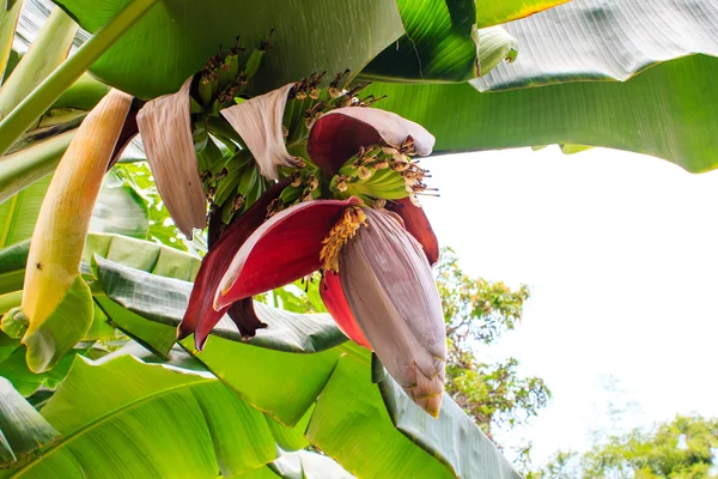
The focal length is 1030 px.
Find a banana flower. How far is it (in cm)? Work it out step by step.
Pixel: (345, 258)
Opposite edges: (232, 107), (445, 356)
Size in the image = √((445 − 232)² + (356 − 107)²) = 328 px
Physical size ≈ 36.0 cm
Distance from the camera = focal length × physical size ÷ size in the image = 1030 × 36.0 ÷ 328 = 113.0 cm
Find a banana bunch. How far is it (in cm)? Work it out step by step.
Pixel: (379, 175)
Opposite edges: (330, 181), (427, 171)
Size in the image = √((427 − 330)² + (181 − 171)²) = 98 px
Physical size ≈ 11.3 cm
Distance from the camera = focal length × physical size ÷ size in the image = 1030 × 11.3 ÷ 98 = 118.8 cm
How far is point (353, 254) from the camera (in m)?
1.134
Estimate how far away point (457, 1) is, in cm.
115.8
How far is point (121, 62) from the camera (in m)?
1.256
